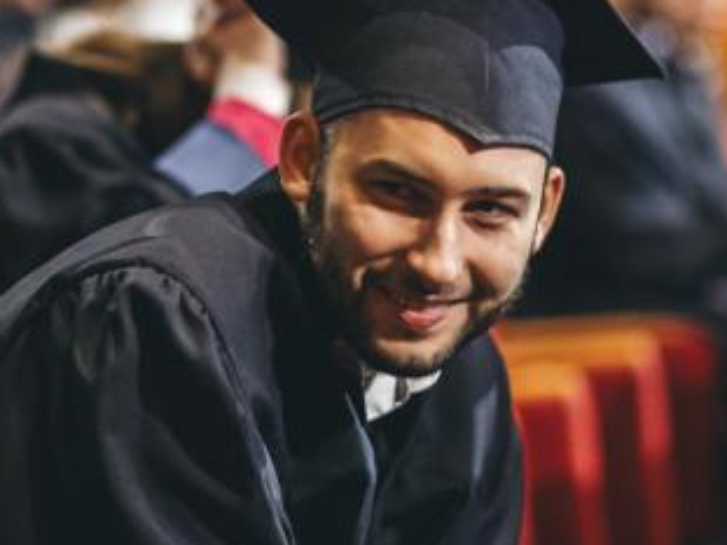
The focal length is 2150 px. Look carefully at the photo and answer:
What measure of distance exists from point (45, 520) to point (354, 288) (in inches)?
15.4

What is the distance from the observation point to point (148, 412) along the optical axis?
207 cm

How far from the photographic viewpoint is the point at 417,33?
2.18 metres

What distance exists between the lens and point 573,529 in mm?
4210

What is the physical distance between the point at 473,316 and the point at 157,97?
144 cm

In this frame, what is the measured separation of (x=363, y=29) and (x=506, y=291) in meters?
0.31

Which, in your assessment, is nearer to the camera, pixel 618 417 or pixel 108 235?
pixel 108 235

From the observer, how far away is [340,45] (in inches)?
87.0

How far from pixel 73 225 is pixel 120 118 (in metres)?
0.32

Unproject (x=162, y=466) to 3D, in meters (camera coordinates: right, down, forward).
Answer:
(-0.19, 0.19, 2.05)

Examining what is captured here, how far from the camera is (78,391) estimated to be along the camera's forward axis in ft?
6.82

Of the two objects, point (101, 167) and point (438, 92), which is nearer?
point (438, 92)

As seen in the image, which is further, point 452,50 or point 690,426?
point 690,426

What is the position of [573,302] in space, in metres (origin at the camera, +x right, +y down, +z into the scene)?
(0.56, 0.08, 5.71)

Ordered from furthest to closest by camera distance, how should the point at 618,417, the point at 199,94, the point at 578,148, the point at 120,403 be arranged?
1. the point at 578,148
2. the point at 618,417
3. the point at 199,94
4. the point at 120,403

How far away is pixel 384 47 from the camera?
2180 millimetres

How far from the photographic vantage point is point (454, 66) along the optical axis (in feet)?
7.07

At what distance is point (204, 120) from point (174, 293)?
1212mm

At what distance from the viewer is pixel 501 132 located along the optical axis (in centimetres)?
215

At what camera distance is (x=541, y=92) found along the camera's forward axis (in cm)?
222

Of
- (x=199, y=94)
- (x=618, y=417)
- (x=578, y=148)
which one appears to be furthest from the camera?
(x=578, y=148)

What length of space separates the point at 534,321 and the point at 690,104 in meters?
1.61

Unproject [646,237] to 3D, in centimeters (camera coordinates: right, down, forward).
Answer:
(75, -9, 571)
